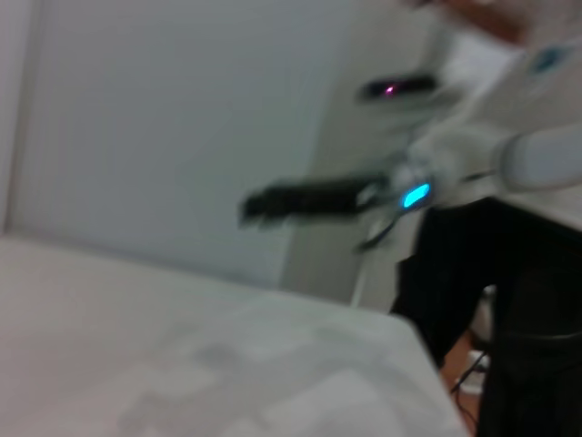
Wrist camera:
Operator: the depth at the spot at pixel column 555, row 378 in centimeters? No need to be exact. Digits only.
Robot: 91
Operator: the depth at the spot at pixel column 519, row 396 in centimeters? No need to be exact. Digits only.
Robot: 95
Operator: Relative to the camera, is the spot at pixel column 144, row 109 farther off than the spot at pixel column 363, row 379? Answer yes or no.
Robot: yes
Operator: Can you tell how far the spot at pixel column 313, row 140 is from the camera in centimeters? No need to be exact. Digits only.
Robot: 76
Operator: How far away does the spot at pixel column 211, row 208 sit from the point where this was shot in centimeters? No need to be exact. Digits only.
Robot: 78
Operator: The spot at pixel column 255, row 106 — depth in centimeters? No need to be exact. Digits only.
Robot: 74
